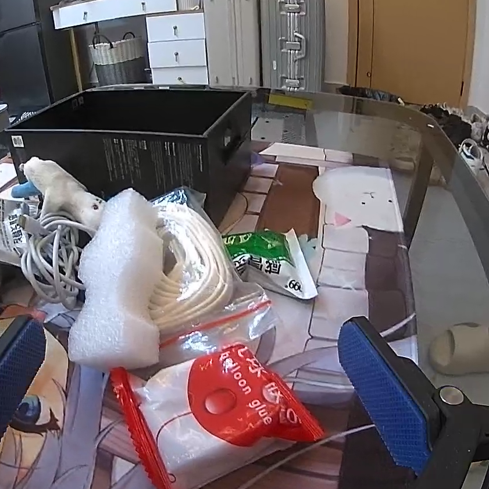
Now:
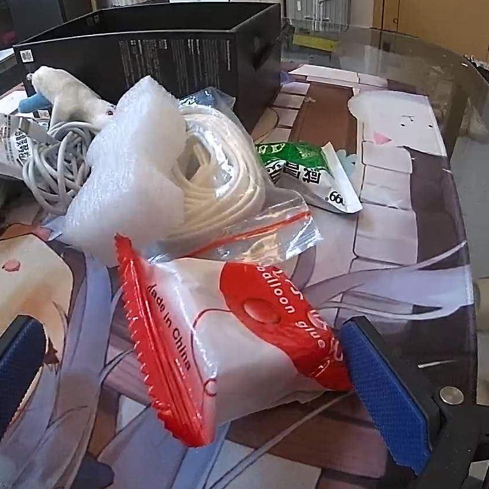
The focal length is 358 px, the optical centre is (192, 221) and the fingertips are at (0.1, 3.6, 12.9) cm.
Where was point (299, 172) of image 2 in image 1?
[261, 265]
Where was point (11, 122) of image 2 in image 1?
[5, 206]
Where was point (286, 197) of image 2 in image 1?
[250, 290]
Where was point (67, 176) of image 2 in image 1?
[59, 267]
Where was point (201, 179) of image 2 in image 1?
[177, 275]
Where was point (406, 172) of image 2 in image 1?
[363, 252]
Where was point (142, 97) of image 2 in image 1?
[124, 208]
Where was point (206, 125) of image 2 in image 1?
[180, 223]
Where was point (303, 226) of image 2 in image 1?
[264, 313]
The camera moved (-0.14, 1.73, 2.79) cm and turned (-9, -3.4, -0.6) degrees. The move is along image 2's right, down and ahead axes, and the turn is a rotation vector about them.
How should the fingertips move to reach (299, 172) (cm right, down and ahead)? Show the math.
In image 1: (261, 265)
Lens distortion: small
With the camera's turn undone = (261, 265) rotated by (9, 3.4, 0.6) degrees = (283, 210)
Disparity in y = 210 − 172 = 38 px
Pixels from centre = 210 − 221 = -11 px
Depth = (focal length × move down − pixels from centre × move ahead) ÷ disparity = (358 × 1.73 − (-11) × 2.79) ÷ 38 = (619.34 − (-30.69)) ÷ 38 = 650.03 ÷ 38 = 17.1 cm
Right of the camera ≈ 5.3 cm
Down from the camera ≈ -2.4 cm
Offset = (right, down, depth) − fingertips = (5.3, -2.4, 17.1) − (0.1, 3.6, 12.9) = (5.2, -6.0, 4.2) cm
Between the fingers? no
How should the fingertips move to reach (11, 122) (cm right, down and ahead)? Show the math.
In image 1: (5, 206)
Lens distortion: too large to triangulate
Estimated depth ≈ 18.6 cm
Right of the camera ≈ -10.7 cm
Down from the camera ≈ -5.8 cm
Offset = (right, down, depth) − fingertips = (-10.7, -5.8, 18.6) − (0.1, 3.6, 12.9) = (-10.8, -9.4, 5.7) cm
Between the fingers? no
